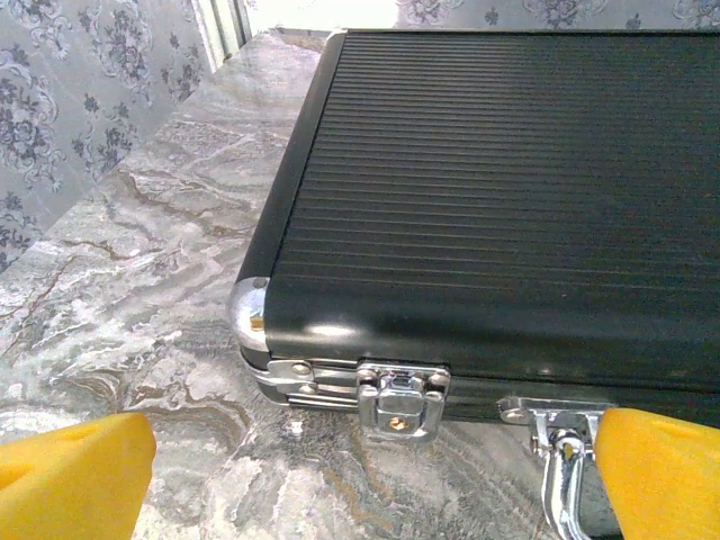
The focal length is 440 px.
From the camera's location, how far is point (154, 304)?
206 mm

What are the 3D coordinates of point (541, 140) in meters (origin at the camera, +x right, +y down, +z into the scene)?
(0.067, -0.050, 0.167)

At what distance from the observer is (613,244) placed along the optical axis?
13.0 centimetres

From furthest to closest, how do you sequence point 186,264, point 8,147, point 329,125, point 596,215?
point 8,147
point 186,264
point 329,125
point 596,215

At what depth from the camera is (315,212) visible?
0.14 m

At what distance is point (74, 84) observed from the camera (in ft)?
0.99

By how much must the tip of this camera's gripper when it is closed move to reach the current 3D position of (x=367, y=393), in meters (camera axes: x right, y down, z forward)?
(-0.001, 0.000, 0.034)

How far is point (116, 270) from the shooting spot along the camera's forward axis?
222 mm

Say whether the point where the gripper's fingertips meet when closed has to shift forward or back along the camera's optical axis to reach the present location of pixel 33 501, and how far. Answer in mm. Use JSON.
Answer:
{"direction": "back", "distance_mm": 30}

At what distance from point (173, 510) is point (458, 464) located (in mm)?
98

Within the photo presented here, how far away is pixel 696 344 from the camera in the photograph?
110mm

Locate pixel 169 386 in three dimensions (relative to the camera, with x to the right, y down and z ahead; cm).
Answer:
(-7.9, 4.7, 17.7)

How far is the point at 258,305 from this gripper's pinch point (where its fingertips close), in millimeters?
49

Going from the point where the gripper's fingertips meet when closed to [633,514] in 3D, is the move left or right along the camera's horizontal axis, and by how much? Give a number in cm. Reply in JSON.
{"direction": "right", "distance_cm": 4.9}

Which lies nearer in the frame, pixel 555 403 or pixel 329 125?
pixel 555 403

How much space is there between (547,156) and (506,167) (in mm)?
16

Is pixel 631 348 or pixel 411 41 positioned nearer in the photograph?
pixel 631 348

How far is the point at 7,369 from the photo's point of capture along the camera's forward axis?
7.32 inches

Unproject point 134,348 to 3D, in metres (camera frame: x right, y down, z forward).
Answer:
(-0.100, 0.034, 0.190)

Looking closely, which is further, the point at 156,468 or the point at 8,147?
the point at 8,147

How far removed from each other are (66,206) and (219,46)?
231 millimetres

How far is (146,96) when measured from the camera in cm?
37.0

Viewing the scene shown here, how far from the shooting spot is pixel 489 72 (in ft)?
0.67

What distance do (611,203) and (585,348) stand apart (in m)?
0.06

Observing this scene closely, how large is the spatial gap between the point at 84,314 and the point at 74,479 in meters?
0.16

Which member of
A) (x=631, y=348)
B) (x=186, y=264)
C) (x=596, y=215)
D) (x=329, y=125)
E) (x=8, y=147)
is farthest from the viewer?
(x=8, y=147)

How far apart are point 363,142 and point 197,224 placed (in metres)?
0.12
